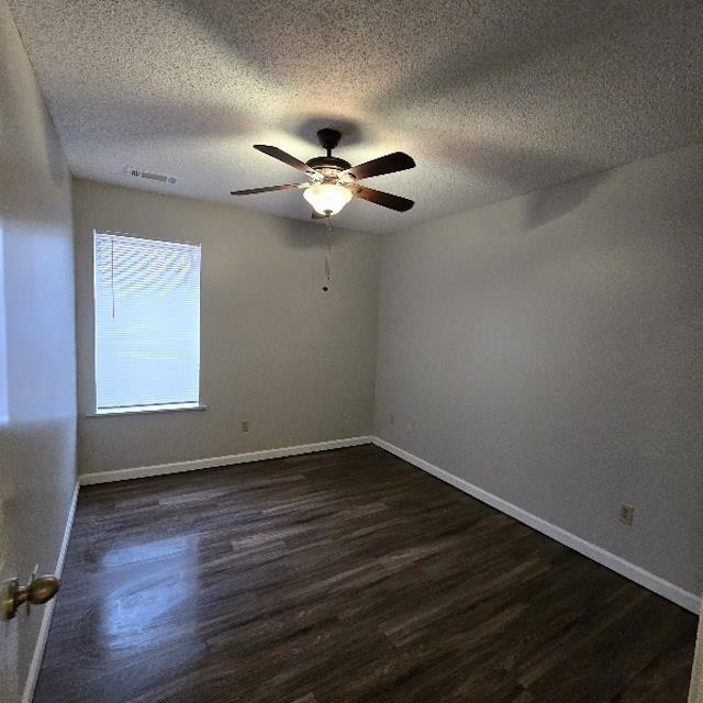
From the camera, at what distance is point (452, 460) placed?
3623 mm

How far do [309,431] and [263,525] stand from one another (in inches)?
60.9

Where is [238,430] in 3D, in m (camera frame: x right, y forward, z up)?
(-1.12, 3.87, -0.78)

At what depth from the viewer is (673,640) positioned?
6.23 ft

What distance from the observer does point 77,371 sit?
3.12 meters

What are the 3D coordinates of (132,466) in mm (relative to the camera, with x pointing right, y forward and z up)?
(-1937, 3422, -1015)

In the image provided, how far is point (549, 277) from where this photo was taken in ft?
9.21

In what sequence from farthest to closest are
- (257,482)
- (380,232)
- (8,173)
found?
(380,232) > (257,482) > (8,173)

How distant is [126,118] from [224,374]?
2.23 metres

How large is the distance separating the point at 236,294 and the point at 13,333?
8.16 feet

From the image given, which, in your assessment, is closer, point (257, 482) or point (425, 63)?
point (425, 63)

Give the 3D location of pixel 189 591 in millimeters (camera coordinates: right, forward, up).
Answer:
(-872, 2082, -1291)

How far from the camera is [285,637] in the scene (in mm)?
1809

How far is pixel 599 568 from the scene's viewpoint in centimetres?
245

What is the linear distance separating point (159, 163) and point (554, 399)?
3.22m

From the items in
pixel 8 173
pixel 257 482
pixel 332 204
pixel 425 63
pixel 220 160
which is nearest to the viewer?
pixel 8 173

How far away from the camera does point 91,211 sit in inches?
122

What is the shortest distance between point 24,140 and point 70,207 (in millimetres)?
1572

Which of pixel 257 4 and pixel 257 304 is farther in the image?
pixel 257 304

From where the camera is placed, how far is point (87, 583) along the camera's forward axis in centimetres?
211

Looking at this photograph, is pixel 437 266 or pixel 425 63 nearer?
pixel 425 63

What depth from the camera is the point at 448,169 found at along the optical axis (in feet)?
8.58

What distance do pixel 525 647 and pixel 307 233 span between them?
12.0 ft
